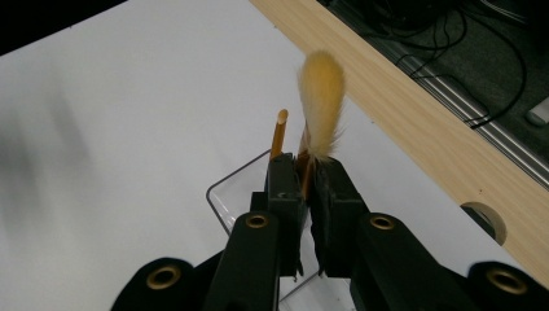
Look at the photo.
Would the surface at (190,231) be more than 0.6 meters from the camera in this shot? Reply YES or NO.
NO.
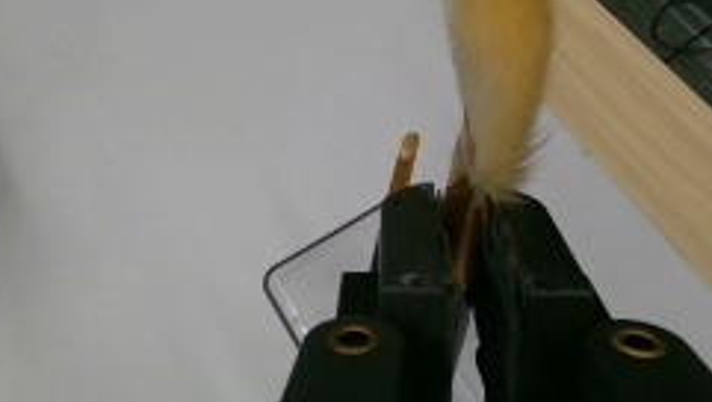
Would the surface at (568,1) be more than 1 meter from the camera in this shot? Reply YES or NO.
NO.
